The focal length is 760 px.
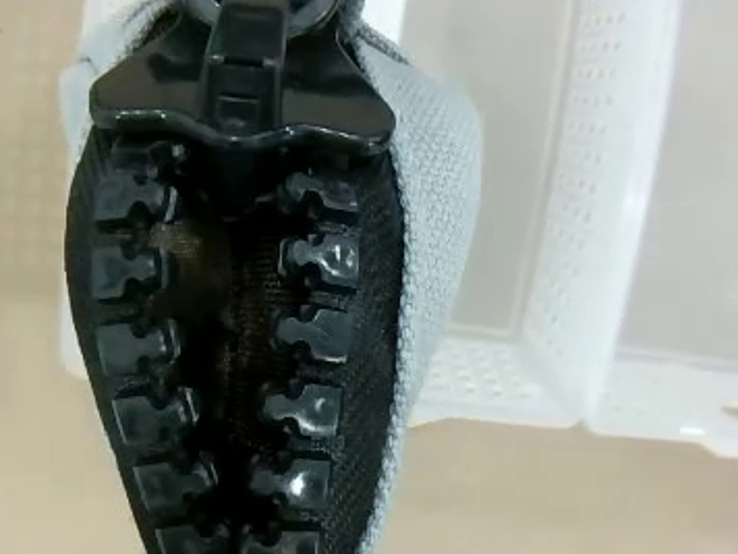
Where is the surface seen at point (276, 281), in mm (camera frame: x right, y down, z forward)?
(-10, 0, 84)

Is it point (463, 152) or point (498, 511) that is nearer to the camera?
point (463, 152)

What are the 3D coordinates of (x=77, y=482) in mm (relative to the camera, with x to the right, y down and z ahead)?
(-148, 102, 355)

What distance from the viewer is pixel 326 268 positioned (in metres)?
0.081

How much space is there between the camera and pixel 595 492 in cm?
35.8

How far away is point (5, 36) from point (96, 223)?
275 mm

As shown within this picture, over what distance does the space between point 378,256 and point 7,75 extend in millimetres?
286

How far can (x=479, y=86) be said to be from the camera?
0.339 m

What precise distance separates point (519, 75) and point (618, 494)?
0.209 meters

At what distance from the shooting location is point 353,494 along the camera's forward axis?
85mm

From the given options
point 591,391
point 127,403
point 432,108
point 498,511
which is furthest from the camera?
point 498,511

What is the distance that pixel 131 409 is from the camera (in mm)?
79

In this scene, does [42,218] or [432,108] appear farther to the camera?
[42,218]

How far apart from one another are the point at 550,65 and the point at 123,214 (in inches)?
11.34

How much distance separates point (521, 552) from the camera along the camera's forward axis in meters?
0.371

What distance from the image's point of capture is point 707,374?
338 millimetres

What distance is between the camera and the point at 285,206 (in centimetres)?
8.5

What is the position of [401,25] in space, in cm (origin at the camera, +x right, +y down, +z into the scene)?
(1.6, -11.7, 34.0)

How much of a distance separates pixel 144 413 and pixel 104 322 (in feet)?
0.036

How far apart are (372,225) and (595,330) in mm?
235

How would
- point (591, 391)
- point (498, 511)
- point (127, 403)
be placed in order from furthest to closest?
1. point (498, 511)
2. point (591, 391)
3. point (127, 403)

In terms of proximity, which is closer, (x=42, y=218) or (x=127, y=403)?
(x=127, y=403)

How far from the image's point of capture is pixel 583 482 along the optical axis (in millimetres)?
358
